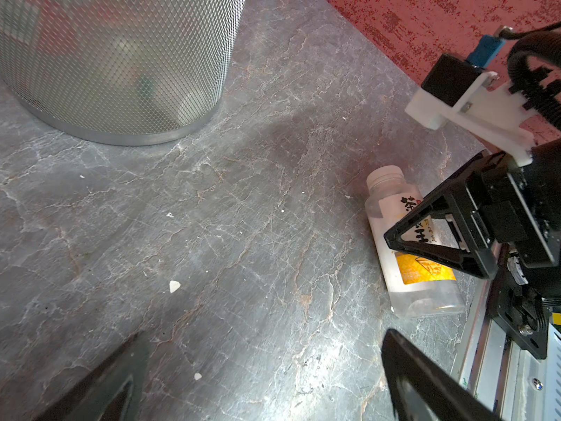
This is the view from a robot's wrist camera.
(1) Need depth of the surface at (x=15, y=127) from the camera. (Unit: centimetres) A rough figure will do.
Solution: 19
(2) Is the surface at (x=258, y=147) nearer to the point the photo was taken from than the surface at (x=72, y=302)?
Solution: No
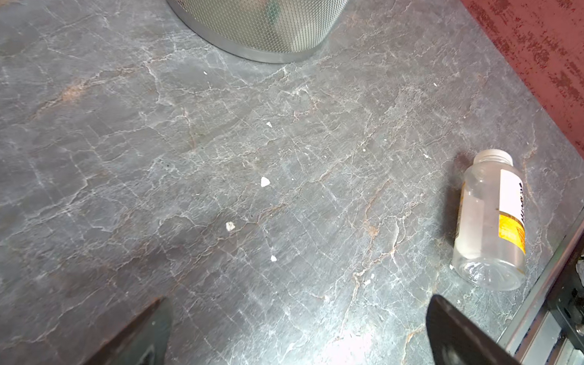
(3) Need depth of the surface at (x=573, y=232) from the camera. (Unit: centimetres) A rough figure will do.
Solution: 38
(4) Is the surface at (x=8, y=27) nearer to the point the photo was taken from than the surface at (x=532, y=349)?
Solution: Yes
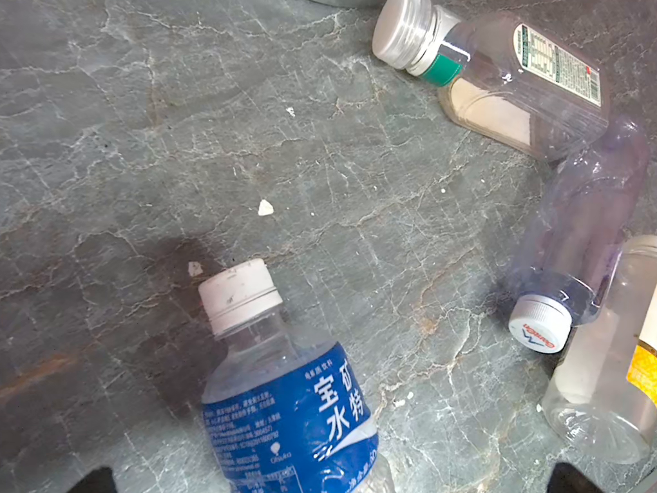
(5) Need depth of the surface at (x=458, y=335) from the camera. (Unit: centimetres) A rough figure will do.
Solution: 27
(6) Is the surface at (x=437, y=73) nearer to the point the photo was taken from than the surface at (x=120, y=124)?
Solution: No
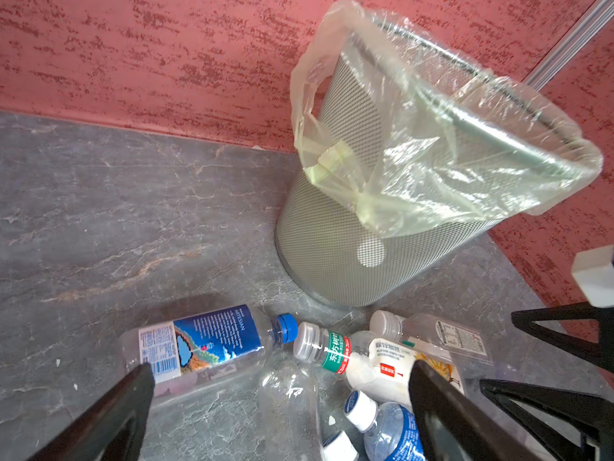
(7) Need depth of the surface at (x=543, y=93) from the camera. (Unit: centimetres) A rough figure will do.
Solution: 69
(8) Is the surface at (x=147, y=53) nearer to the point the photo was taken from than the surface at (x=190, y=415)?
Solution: No
